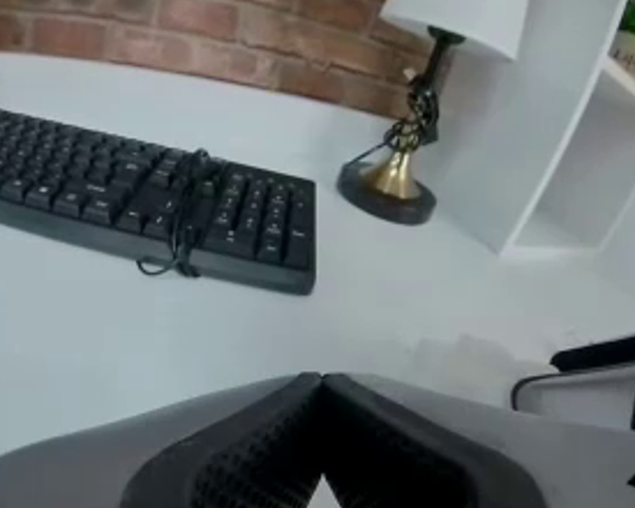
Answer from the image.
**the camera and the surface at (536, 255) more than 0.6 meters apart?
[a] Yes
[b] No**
[b] No

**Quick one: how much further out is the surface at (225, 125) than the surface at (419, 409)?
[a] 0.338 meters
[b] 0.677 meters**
[a] 0.338 meters

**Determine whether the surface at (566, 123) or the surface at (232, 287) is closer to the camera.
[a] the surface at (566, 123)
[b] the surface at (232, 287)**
[b] the surface at (232, 287)

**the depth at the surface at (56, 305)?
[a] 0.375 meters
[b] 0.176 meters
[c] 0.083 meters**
[b] 0.176 meters

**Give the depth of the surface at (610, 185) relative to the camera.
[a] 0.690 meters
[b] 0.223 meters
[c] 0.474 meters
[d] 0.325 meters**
[c] 0.474 meters

